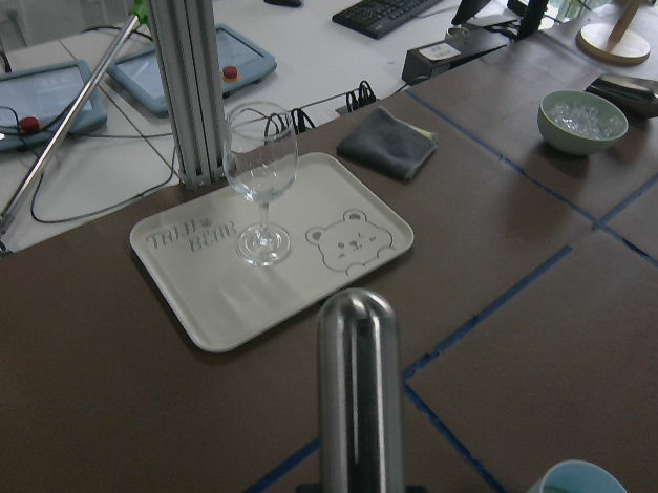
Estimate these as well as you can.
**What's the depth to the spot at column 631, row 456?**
47.9 centimeters.

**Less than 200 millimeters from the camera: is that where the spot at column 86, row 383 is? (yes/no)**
No.

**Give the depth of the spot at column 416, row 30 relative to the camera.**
124.2 centimeters.

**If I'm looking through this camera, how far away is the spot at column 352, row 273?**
59.5 centimeters.

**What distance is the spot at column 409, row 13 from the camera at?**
127.4 centimeters.

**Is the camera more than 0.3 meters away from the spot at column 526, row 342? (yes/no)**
Yes.

